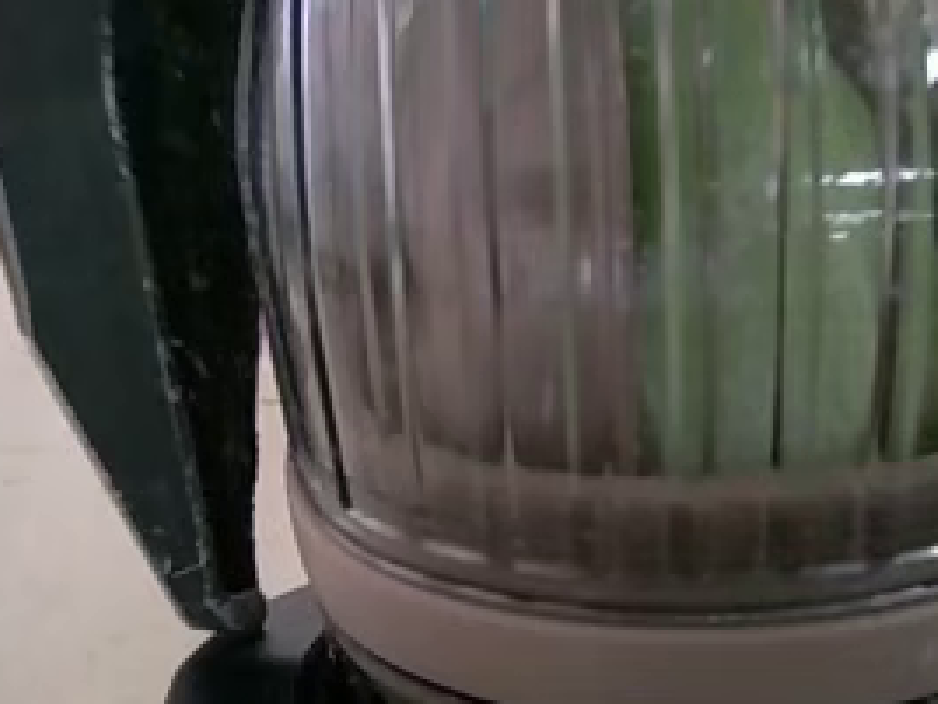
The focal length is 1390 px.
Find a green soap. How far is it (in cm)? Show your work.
Pixel: (764, 278)
Edges: (636, 226), (933, 210)
Span in the image = √((933 − 636)² + (226 − 210)²) = 297 px
True span ≈ 1.3 cm
Depth = focal length × true span ÷ span in the image = 1390 × 1.3 ÷ 297 = 6.1 cm
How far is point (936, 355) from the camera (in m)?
0.059
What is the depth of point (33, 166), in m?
0.068
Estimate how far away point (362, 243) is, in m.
0.060
